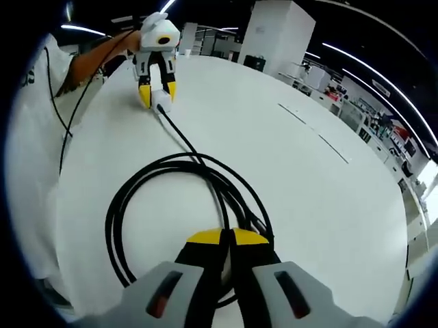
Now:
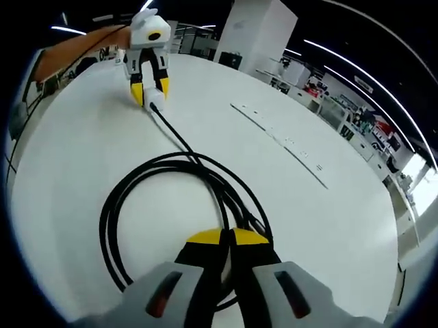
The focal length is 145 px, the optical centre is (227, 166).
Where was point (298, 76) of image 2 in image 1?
[319, 80]
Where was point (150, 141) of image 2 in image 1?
[241, 120]
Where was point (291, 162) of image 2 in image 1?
[325, 144]
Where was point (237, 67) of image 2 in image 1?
[261, 70]
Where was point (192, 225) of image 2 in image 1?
[286, 164]
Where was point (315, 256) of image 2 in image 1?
[347, 195]
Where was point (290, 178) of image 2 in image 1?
[326, 152]
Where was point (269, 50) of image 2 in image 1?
[291, 54]
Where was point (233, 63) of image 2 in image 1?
[258, 67]
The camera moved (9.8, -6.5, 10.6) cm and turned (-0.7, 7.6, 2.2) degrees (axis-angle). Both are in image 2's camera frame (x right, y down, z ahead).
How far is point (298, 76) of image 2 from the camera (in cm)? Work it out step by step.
In image 1: (319, 80)
Lens distortion: too large to triangulate
Estimated depth ≈ 172.6 cm
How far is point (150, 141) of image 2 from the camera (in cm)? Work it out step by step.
In image 1: (241, 120)
Lens distortion: too large to triangulate
Estimated depth ≈ 18.3 cm
